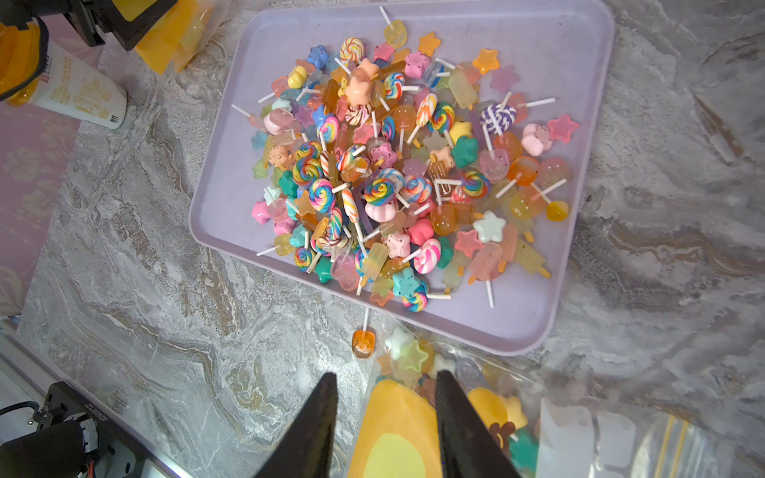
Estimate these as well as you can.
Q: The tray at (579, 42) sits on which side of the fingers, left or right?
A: Right.
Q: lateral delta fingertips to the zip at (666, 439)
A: Right: 18.2 centimeters.
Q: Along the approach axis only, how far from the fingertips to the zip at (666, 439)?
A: Around 3.8 centimeters.
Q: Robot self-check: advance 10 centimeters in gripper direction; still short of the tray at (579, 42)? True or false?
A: True.
